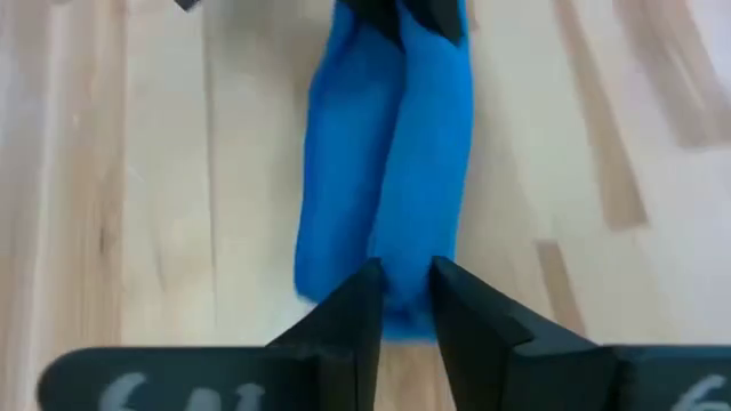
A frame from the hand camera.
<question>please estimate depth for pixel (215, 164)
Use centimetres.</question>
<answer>Around 17.0 cm.</answer>
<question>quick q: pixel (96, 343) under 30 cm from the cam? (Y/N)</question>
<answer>Y</answer>
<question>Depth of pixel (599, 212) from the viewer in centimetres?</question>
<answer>Somewhere near 15.0 cm.</answer>
